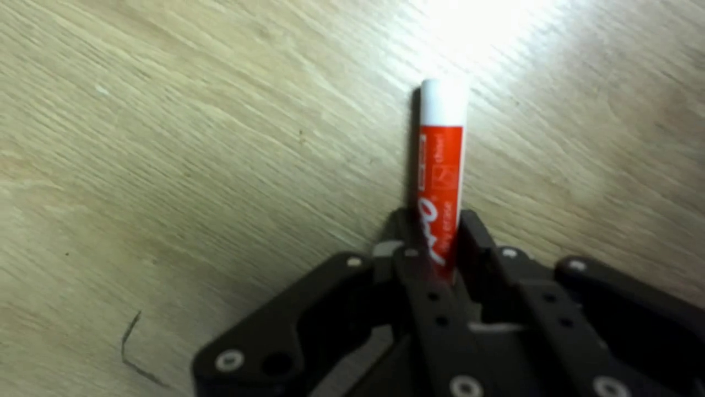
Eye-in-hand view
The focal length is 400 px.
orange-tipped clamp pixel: Orange-tipped clamp not found
